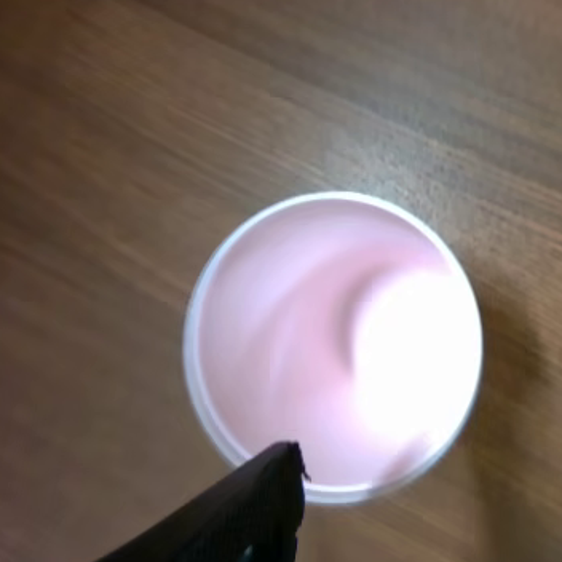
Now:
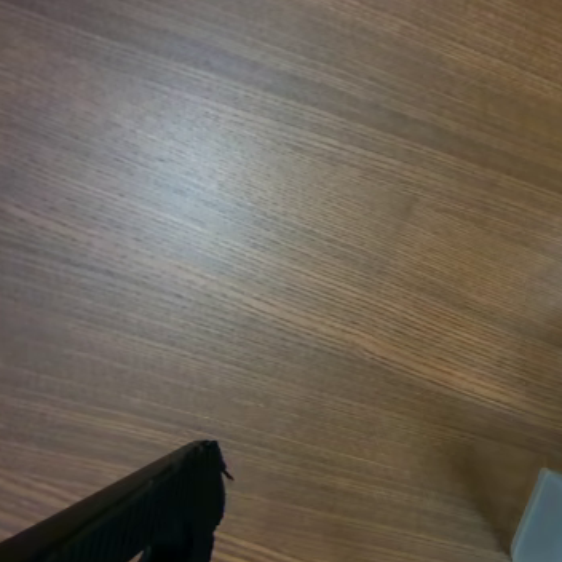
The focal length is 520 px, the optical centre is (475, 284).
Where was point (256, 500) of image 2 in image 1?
out of view
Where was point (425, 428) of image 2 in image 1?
out of view
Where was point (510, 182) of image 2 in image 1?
out of view
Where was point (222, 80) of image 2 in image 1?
out of view
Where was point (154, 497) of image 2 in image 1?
on the gripper
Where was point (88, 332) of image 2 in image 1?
[369, 527]
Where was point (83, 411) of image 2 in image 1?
out of view
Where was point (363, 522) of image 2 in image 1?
out of view
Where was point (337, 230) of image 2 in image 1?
out of view
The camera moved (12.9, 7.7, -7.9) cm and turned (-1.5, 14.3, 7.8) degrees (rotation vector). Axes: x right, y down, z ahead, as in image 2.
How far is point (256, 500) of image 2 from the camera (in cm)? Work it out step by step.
Same point in image 1: out of view, so can't triangulate
Estimated depth ≈ 29.5 cm
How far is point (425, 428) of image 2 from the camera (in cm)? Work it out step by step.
Same point in image 1: out of view, so can't triangulate
Estimated depth ≈ 31.3 cm
